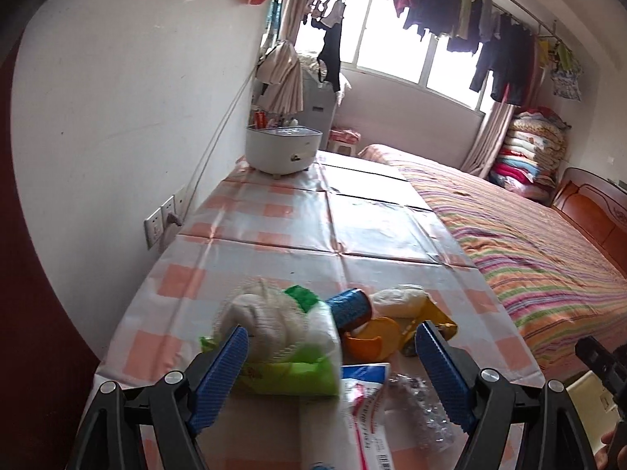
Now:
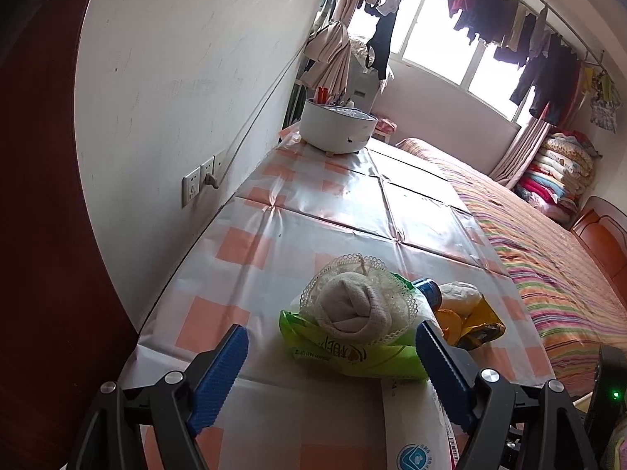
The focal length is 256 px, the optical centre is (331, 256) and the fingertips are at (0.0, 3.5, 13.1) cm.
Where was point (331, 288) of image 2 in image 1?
[226, 311]
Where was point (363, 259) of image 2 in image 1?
[262, 281]
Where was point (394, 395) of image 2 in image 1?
[307, 412]
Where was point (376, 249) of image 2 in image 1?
[313, 265]
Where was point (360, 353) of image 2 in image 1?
[256, 372]
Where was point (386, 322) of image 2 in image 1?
[275, 340]
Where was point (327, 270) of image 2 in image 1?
[235, 295]
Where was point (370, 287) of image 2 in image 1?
[259, 307]
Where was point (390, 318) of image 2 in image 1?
[282, 336]
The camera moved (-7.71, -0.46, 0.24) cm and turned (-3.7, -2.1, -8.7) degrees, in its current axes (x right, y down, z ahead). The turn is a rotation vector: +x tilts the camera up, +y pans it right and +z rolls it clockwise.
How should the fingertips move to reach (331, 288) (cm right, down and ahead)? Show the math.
Match in image 1: (226, 311)
Lens distortion: too large to triangulate
Estimated depth ≈ 17.9 cm
Right of the camera = (x - centre x) · depth / focal length = (331 - 331) · 17.9 / 256 = 0.0 cm
Down from the camera = (y - centre y) · depth / focal length = (288 - 256) · 17.9 / 256 = 2.2 cm
From the fingertips = (right, down, depth) - fingertips = (0.0, 2.2, 17.9) - (0.0, 3.5, 13.1) = (0.0, -1.3, 4.8) cm
Would closing now pinch that exact spot? no
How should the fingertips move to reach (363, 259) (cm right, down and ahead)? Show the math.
Match in image 1: (262, 281)
Lens distortion: small
Without the rotation = (262, 281) rotated by (3.7, 2.1, 8.7) degrees = (270, 254)
Parallax in x = 270 - 363 = -93 px
Pixels from centre = 270 - 331 = -61 px
Depth = (focal length · move right - pixels from centre · move ahead) / parallax = (256 · (-7.71) - (-61) · 0.24) / (-93) = (-1973.76 - (-14.64)) / (-93) = -1959.12 / (-93) = 21.1 cm
Right of the camera = (x - centre x) · depth / focal length = (363 - 331) · 21.1 / 256 = 2.6 cm
Down from the camera = (y - centre y) · depth / focal length = (259 - 256) · 21.1 / 256 = 0.2 cm
From the fingertips = (right, down, depth) - fingertips = (2.6, 0.2, 21.1) - (0.0, 3.5, 13.1) = (2.6, -3.3, 8.0) cm
Would closing now pinch that exact spot? no
